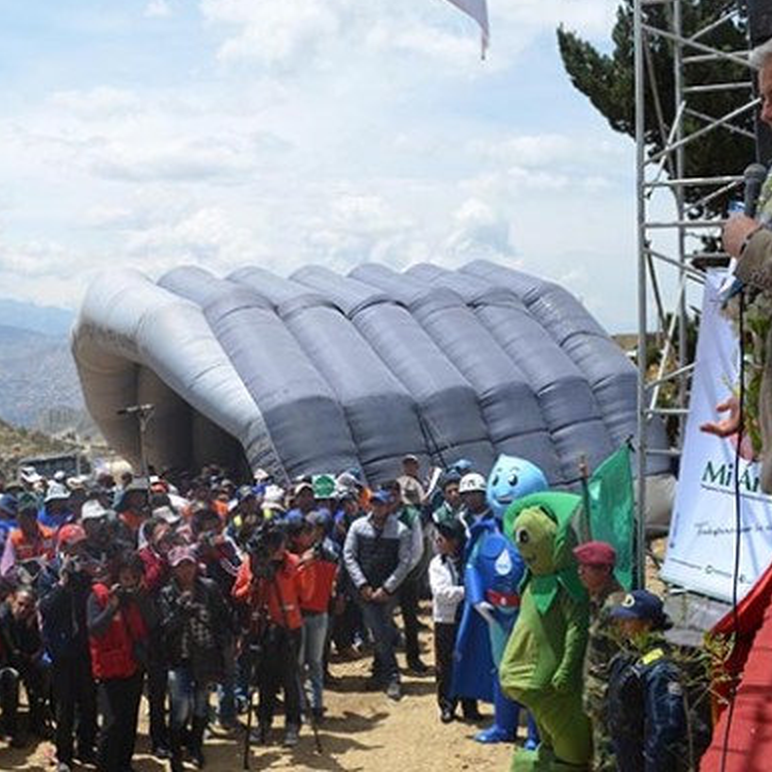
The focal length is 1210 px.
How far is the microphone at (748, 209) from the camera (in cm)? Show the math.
Edges: (758, 162), (725, 304)
True size across the view ≈ 32.2 cm
Size in the image = sqrt((758 - 725)^2 + (304 - 162)^2) = 146 px
Depth = focal length * true size / size in the image = 1210 * 32.2 / 146 = 266.9 cm
